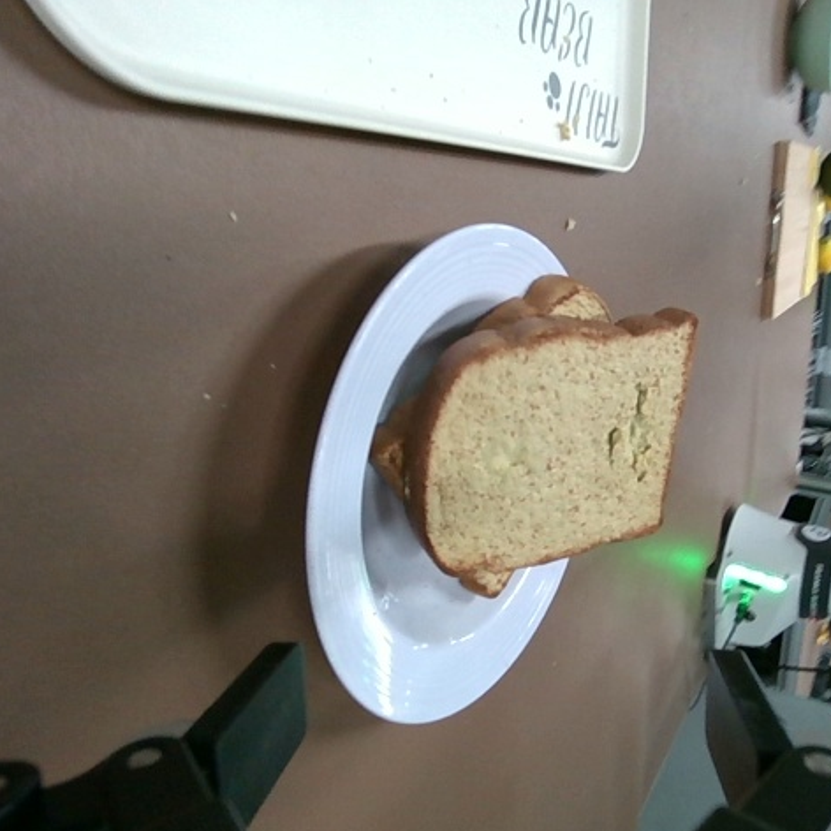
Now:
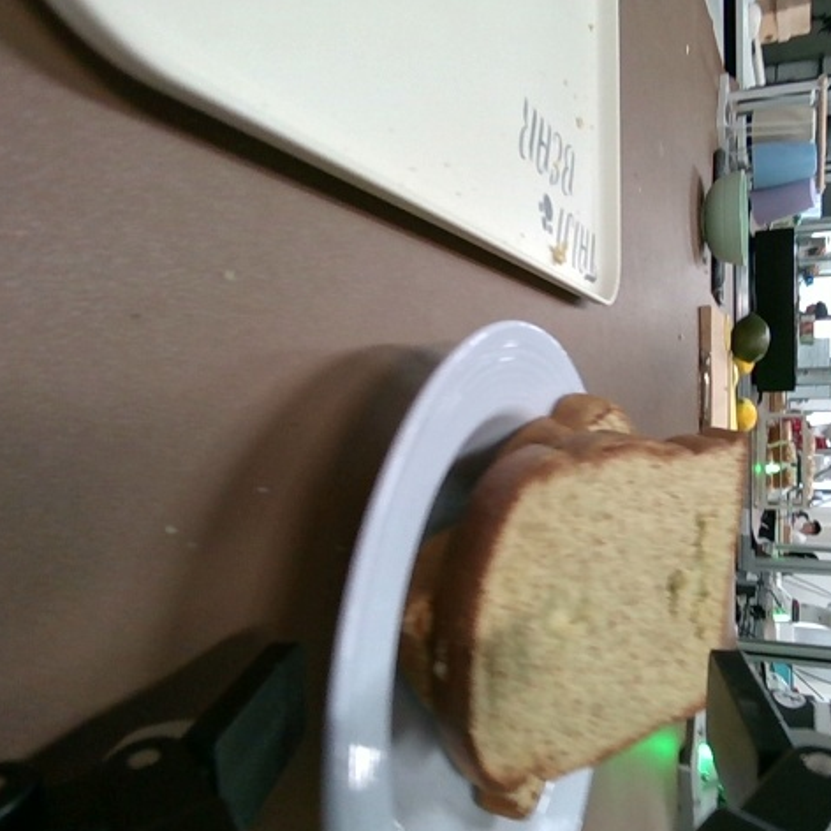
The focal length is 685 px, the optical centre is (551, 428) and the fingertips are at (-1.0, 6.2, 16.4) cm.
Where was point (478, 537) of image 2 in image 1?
[430, 402]
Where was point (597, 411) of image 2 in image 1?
[563, 293]
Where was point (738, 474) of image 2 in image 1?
[683, 350]
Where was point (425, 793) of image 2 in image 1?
[417, 572]
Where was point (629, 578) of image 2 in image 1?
[565, 434]
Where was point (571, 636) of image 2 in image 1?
[511, 475]
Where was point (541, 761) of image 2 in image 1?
[488, 559]
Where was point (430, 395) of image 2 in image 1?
[386, 301]
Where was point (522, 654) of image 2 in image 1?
[468, 486]
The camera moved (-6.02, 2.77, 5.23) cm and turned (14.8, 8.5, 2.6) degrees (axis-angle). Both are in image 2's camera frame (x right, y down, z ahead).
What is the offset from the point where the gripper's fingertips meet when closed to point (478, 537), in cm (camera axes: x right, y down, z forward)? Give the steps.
Match in image 1: (430, 402)
Lens distortion: small
Without the rotation = (430, 402) rotated by (-14.8, -8.5, -2.6) degrees = (319, 593)
Disparity in x = 319 - 478 = -159 px
Pixels from centre = 319 - 551 = -232 px
Depth = (focal length × move right - pixels from centre × move ahead) / disparity = (685 × (-6.02) - (-232) × 5.23) / (-159) = (-4123.7 - (-1213.36)) / (-159) = -2910.34 / (-159) = 18.3 cm
Right of the camera = (x - centre x) × depth / focal length = (478 - 551) × 18.3 / 685 = -2.0 cm
Down from the camera = (y - centre y) × depth / focal length = (537 - 428) × 18.3 / 685 = 2.9 cm
From the fingertips = (right, down, depth) - fingertips = (-2.0, 2.9, 18.3) - (-1.0, 6.2, 16.4) = (-1.0, -3.3, 1.9) cm
Would closing now pinch that exact spot? no
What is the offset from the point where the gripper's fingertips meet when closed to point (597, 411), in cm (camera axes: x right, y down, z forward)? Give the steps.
Match in image 1: (563, 293)
Lens distortion: small
Without the rotation = (563, 293) rotated by (-14.8, -8.5, -2.6) degrees = (459, 473)
Disparity in x = 459 - 597 = -138 px
Pixels from centre = 459 - 551 = -92 px
Depth = (focal length × move right - pixels from centre × move ahead) / disparity = (685 × (-6.02) - (-92) × 5.23) / (-138) = (-4123.7 - (-481.16)) / (-138) = -3642.54 / (-138) = 26.4 cm
Right of the camera = (x - centre x) × depth / focal length = (597 - 551) × 26.4 / 685 = 1.8 cm
Down from the camera = (y - centre y) × depth / focal length = (411 - 428) × 26.4 / 685 = -0.7 cm
From the fingertips = (right, down, depth) - fingertips = (1.8, -0.7, 26.4) - (-1.0, 6.2, 16.4) = (2.8, -6.9, 10.0) cm
Would closing now pinch that exact spot? no
